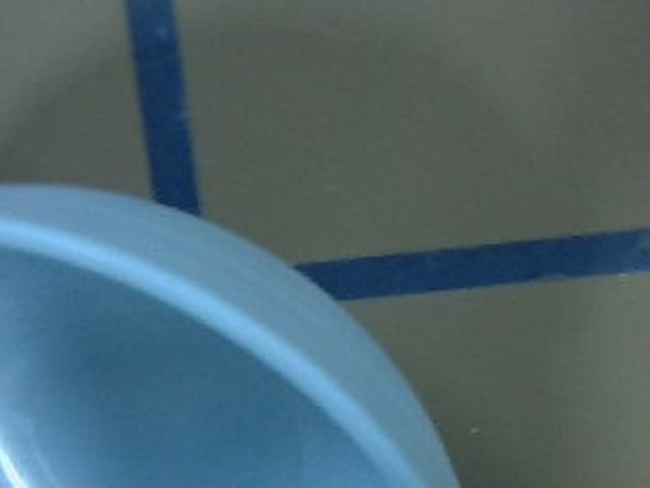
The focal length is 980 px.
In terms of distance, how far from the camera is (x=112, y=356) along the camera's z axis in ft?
0.649

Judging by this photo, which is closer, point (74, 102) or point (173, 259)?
point (173, 259)

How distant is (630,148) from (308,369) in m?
0.110

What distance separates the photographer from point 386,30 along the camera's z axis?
20.8cm

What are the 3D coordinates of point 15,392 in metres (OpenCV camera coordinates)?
(-0.062, 0.030, 0.197)

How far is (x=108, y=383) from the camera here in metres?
0.199

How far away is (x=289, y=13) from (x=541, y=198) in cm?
6.8

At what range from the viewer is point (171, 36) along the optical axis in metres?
0.211

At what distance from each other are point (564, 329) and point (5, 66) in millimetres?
137

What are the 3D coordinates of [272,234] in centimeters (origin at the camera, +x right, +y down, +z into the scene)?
(-1.2, -0.2, 22.3)

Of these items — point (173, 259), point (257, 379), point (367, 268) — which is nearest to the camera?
point (173, 259)

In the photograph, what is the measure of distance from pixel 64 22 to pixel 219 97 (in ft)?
0.116

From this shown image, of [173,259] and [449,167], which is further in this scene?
[449,167]

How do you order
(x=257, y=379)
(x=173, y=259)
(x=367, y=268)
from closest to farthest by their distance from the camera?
(x=173, y=259), (x=257, y=379), (x=367, y=268)

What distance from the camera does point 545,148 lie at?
0.701 ft

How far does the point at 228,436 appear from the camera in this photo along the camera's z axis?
0.202m

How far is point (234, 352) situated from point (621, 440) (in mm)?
101

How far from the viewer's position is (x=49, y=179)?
22.1 cm

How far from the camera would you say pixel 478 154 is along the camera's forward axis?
215mm

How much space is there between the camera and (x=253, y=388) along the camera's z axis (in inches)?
7.89

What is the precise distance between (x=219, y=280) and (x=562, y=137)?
98 millimetres

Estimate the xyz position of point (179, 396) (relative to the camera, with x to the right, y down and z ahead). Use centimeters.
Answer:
(-3.0, 3.1, 20.1)
